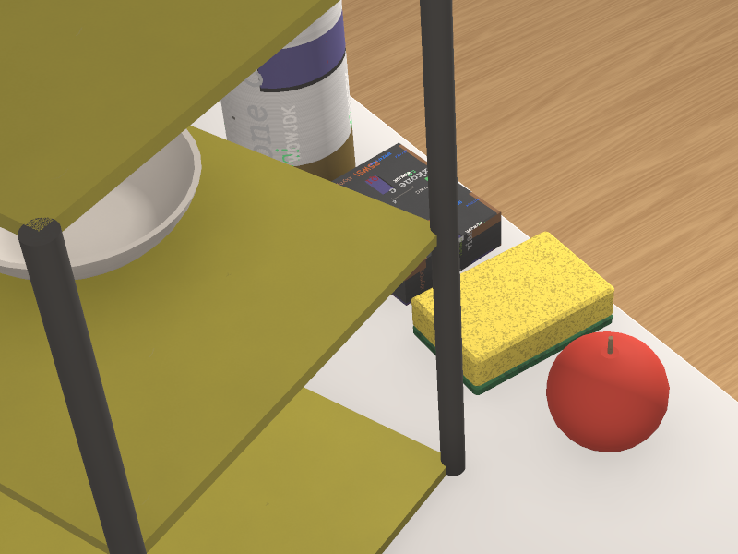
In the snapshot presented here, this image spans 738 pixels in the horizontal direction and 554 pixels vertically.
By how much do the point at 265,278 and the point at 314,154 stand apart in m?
0.256

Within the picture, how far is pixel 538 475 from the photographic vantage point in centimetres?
76.7

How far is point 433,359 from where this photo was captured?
0.830m

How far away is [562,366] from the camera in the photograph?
2.480 feet

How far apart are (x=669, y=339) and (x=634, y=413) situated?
53.31 inches

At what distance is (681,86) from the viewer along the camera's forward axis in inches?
97.49

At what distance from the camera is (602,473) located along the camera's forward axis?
2.512 ft

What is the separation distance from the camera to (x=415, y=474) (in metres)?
0.765

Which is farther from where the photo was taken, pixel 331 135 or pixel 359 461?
pixel 331 135

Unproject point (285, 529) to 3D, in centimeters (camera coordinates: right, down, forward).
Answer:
(-4.1, 12.2, 74.4)

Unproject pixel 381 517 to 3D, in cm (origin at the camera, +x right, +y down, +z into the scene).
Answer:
(0.6, 11.7, 74.6)

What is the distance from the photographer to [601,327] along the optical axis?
837mm

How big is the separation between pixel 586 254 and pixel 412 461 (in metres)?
1.462

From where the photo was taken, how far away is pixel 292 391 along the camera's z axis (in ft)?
1.979

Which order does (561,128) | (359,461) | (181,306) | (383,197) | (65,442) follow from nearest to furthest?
1. (65,442)
2. (181,306)
3. (359,461)
4. (383,197)
5. (561,128)

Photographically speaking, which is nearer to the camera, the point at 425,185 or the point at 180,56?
the point at 180,56
